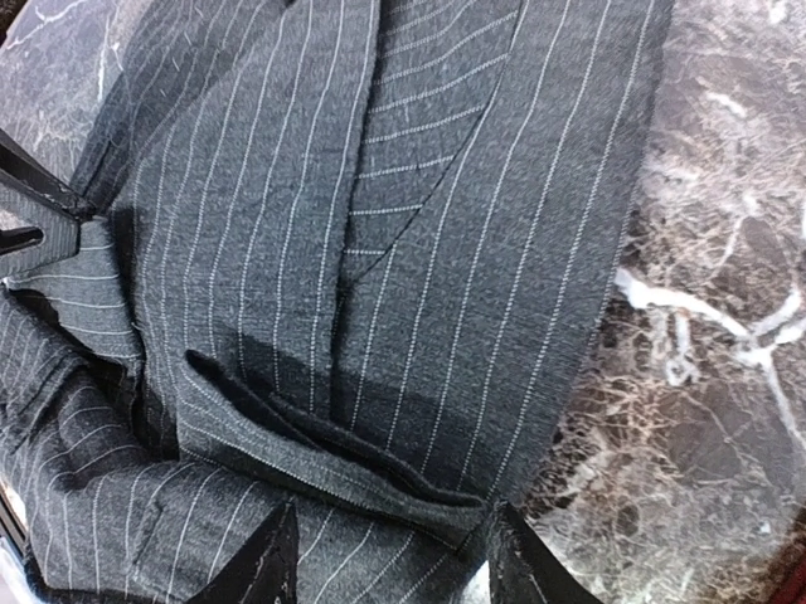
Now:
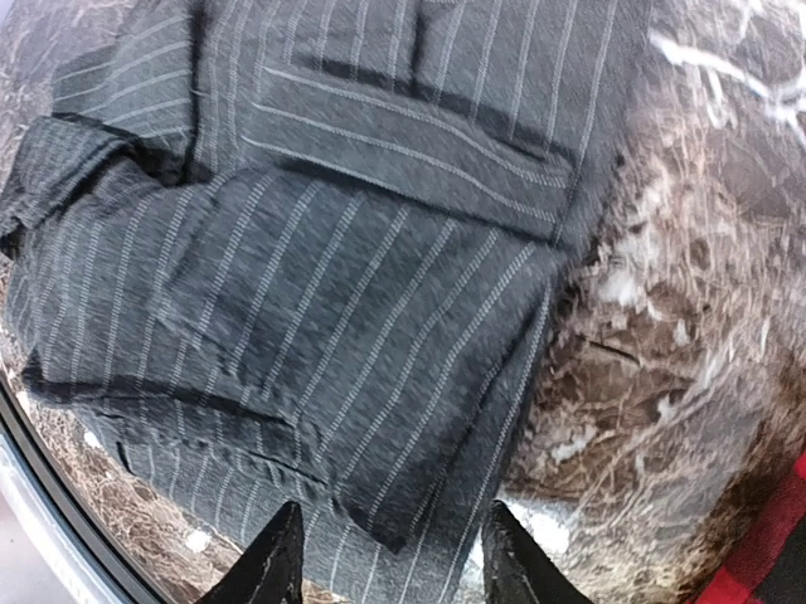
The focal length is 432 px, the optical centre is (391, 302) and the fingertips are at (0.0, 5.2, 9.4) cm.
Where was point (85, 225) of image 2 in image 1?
[55, 488]
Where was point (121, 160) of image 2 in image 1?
[78, 384]
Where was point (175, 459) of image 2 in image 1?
out of view
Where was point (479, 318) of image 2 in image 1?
out of view
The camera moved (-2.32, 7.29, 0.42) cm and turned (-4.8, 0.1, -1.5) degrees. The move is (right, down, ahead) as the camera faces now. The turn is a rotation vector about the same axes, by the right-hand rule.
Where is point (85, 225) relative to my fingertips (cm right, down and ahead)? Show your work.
In image 1: (55, 488)
Lens distortion: too large to triangulate
Depth ≈ 10.5 cm
Right of the camera ≈ -9.2 cm
Down from the camera ≈ -2.3 cm
Offset = (right, down, depth) - fingertips = (-9.2, -2.3, 10.5) - (0.0, 5.2, 9.4) = (-9.2, -7.5, 1.1) cm
Is that point where the fingertips would close? no
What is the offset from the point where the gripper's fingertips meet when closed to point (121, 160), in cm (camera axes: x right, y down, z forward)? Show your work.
In image 1: (78, 384)
Lens distortion: too large to triangulate
Depth ≈ 13.8 cm
Right of the camera ≈ -10.4 cm
Down from the camera ≈ -5.5 cm
Offset = (right, down, depth) - fingertips = (-10.4, -5.5, 13.8) - (0.0, 5.2, 9.4) = (-10.4, -10.7, 4.4) cm
Is that point where the fingertips would close? no
